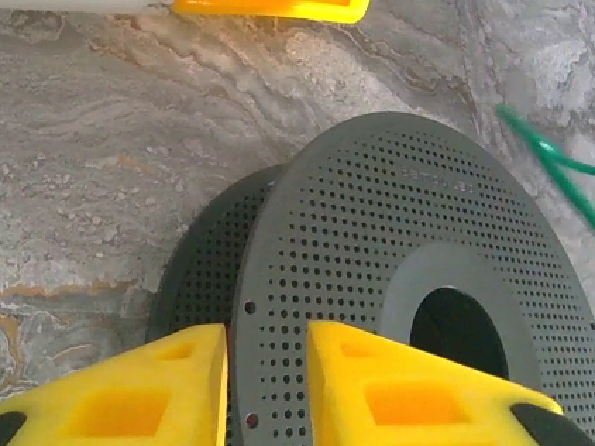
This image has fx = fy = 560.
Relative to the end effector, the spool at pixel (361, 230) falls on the right.
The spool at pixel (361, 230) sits 19.7 cm from the camera.
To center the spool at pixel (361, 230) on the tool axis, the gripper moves 3.5 cm to the right and 4.1 cm down.
